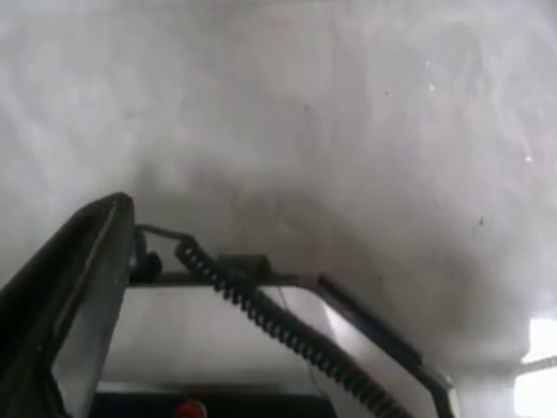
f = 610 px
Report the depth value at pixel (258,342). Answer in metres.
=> about 0.533 meters
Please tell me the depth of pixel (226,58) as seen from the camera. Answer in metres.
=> about 0.790 meters
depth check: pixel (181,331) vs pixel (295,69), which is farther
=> pixel (295,69)
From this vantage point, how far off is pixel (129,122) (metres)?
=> about 0.821 meters
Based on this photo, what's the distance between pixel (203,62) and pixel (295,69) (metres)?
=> about 0.120 meters
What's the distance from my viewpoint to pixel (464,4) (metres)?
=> about 0.723 meters
